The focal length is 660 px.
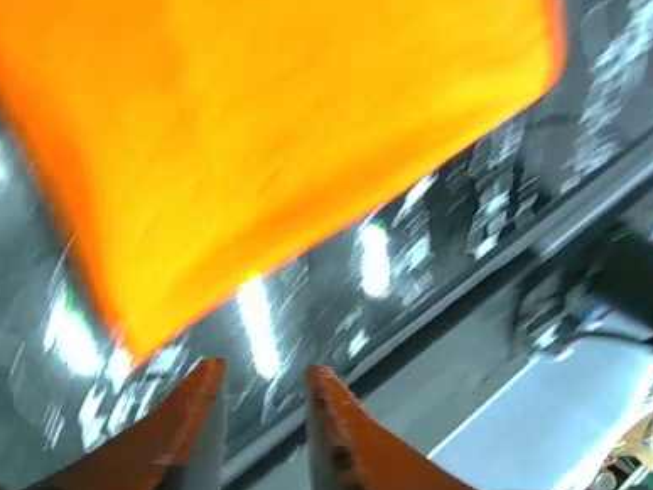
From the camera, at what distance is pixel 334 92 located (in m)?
0.224

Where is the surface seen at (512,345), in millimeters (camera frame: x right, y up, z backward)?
(136, -75, -493)

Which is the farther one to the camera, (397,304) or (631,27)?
(631,27)

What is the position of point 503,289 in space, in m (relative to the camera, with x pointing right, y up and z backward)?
(0.115, -0.030, -0.441)

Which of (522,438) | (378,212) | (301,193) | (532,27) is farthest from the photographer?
(522,438)

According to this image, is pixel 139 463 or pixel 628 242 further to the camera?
pixel 628 242

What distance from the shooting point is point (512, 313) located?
1.531ft

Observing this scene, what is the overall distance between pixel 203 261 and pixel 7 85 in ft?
0.296

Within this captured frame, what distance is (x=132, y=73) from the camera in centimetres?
16.9

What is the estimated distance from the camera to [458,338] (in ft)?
1.400

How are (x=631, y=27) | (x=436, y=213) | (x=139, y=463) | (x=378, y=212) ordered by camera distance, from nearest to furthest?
(x=139, y=463) < (x=378, y=212) < (x=436, y=213) < (x=631, y=27)

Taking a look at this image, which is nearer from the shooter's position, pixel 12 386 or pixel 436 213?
pixel 12 386

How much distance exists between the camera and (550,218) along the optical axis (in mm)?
444

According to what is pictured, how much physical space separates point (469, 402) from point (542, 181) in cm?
17.6

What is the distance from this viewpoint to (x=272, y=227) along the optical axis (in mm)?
236

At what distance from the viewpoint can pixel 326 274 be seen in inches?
11.76

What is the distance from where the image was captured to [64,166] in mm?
169

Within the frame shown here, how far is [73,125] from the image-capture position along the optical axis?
0.161 m

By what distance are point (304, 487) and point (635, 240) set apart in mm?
301

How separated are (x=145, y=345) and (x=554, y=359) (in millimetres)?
445

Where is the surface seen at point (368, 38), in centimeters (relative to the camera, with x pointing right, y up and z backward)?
(1.3, 6.8, -22.3)

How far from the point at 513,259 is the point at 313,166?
241mm
